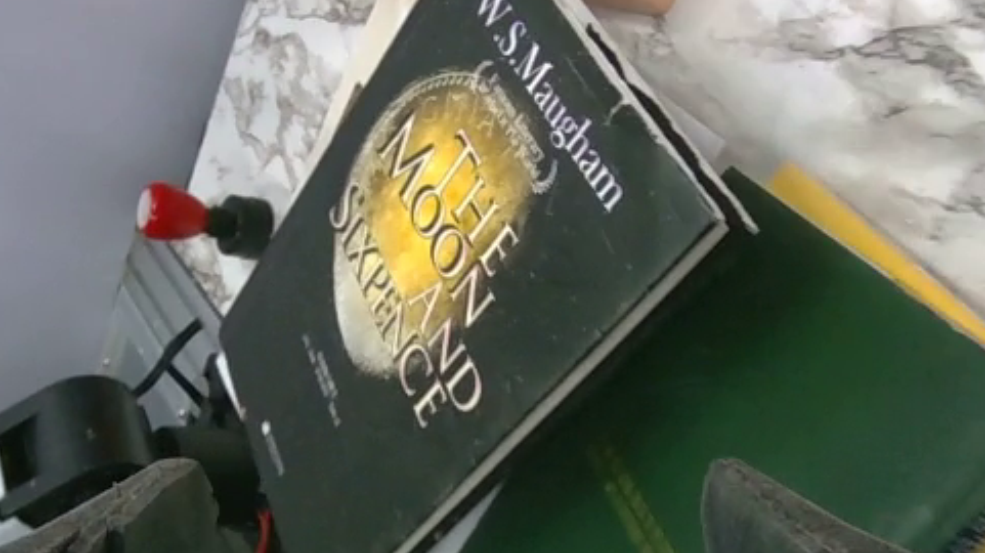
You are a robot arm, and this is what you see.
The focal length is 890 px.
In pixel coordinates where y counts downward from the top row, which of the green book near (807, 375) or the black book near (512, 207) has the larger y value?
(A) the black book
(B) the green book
B
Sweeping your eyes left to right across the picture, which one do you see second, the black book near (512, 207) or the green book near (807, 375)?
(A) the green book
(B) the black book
A
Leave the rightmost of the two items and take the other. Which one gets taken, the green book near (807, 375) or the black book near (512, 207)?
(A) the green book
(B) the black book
B
